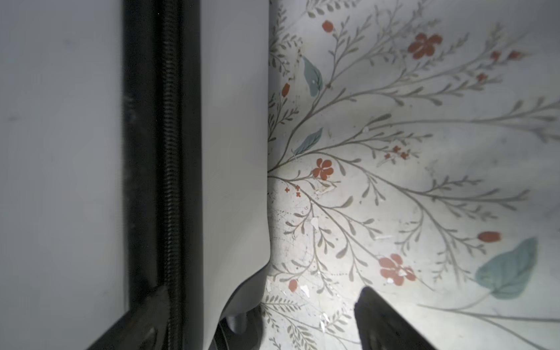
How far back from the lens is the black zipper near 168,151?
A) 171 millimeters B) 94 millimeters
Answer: B
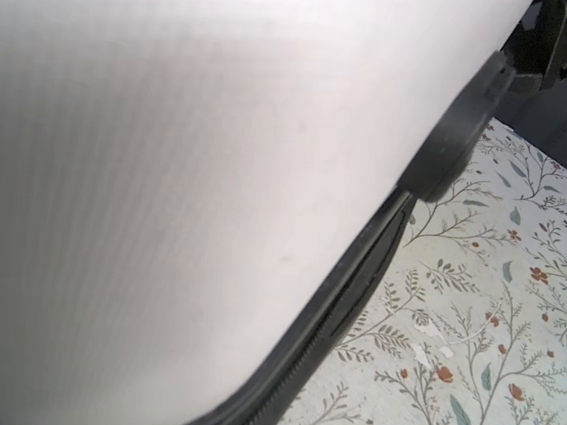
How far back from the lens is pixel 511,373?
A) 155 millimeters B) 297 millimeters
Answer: B
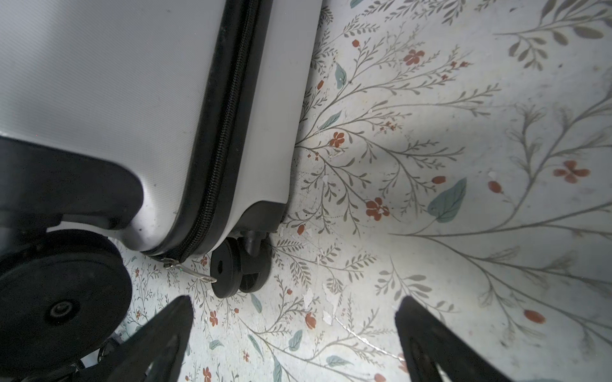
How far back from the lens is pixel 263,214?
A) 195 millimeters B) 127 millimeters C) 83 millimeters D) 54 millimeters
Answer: A
